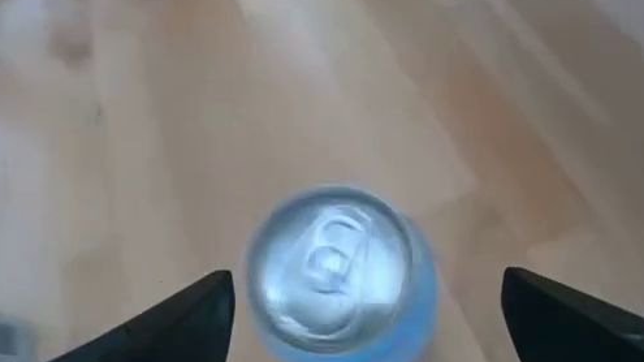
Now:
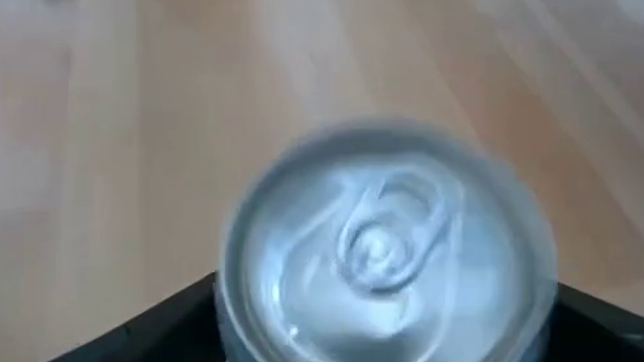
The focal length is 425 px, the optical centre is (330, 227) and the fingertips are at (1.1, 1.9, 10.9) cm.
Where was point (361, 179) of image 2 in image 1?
[313, 224]
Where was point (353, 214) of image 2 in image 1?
[309, 248]
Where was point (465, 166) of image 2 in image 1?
[374, 205]
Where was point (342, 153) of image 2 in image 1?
[305, 206]
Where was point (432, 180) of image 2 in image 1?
[354, 220]
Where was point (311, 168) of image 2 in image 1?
[289, 216]
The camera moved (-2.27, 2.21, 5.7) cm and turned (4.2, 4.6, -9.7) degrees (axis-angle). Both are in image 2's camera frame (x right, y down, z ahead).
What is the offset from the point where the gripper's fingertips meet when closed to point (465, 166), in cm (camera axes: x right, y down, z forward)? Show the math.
Same point in image 1: (374, 205)
Lens distortion: small
Without the rotation = (374, 205) rotated by (-4.2, -4.6, 9.7) degrees = (340, 241)
Shift in x = 340 - 465 = -125 px
Pixels from centre = 340 - 330 = 10 px
Depth = (focal length * move right - pixels from centre * move ahead) / shift = (425 * (-2.27) - 10 * 5.7) / (-125) = (-964.75 - 57) / (-125) = -1021.75 / (-125) = 8.2 cm
Right of the camera = (x - centre x) * depth / focal length = (465 - 330) * 8.2 / 425 = 2.6 cm
Down from the camera = (y - centre y) * depth / focal length = (166 - 227) * 8.2 / 425 = -1.2 cm
Offset = (right, down, depth) - fingertips = (2.6, -1.2, 8.2) - (1.1, 1.9, 10.9) = (1.5, -3.1, -2.7) cm
Is that point where the fingertips would close? no
